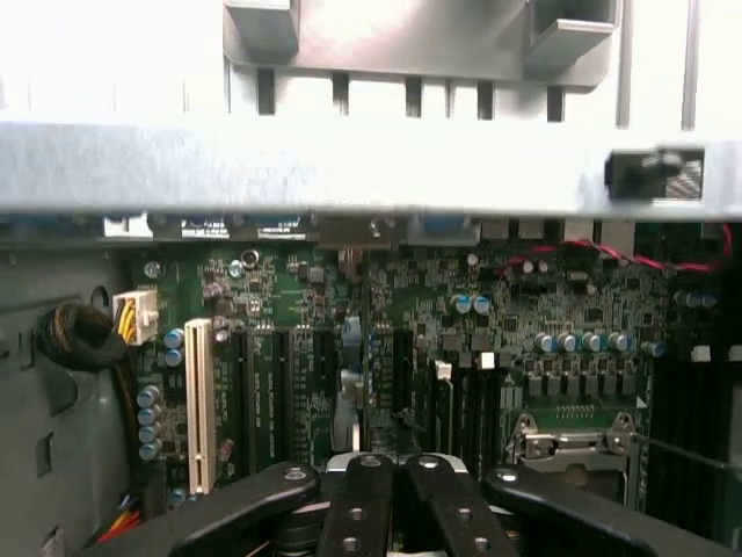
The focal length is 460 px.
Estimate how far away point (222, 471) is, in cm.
23.6
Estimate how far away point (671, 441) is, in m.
0.251
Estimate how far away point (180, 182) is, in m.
0.080
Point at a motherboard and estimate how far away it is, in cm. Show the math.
Position in the image: (490, 353)
Edges: (136, 372), (650, 374)
Apparent size = sqrt((650 - 136)^2 + (374 - 372)^2) = 514 px
Real size: about 27.2 cm
Distance from the camera = focal length * real size / apparent size = 460 * 27.2 / 514 = 24.3 cm
